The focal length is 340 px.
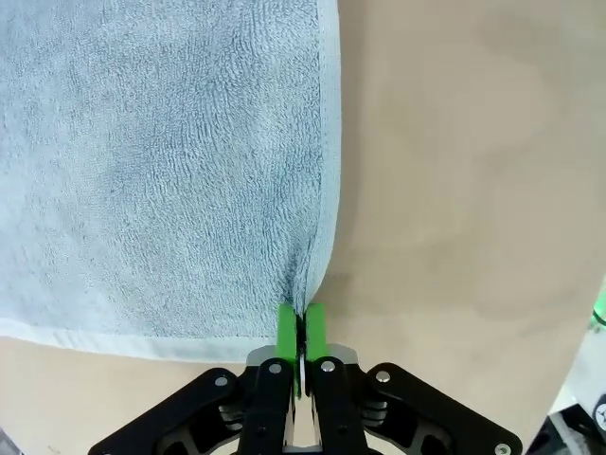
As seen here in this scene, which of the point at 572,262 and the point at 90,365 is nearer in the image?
the point at 572,262

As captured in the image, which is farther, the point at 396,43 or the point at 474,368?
the point at 474,368

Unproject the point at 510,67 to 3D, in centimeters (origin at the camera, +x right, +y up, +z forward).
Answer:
(9.2, 7.3, 12.0)

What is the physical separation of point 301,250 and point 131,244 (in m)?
0.082

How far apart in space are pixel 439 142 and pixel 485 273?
7.2 centimetres

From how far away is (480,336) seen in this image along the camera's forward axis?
173 millimetres

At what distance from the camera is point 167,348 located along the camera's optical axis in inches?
6.90

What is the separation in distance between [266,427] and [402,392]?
41 millimetres

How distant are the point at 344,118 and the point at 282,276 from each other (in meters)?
0.074

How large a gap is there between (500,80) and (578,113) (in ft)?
0.173

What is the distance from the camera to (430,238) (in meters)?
0.150

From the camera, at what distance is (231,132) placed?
0.132 meters

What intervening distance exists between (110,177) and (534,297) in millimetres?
231

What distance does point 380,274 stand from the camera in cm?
15.7

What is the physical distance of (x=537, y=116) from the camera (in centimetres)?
12.7

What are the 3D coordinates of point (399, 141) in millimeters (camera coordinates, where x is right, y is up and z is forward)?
(40, 38, 134)

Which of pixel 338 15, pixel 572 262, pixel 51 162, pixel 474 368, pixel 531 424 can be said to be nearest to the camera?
pixel 338 15

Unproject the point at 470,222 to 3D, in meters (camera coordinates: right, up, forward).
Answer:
(0.078, 0.005, 0.147)

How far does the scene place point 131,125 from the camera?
13.1cm

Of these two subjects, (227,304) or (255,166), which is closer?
(255,166)

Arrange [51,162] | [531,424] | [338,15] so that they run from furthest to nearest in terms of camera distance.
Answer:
[531,424], [51,162], [338,15]

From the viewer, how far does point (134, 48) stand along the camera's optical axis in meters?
0.118

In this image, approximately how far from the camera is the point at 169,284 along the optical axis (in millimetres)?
160
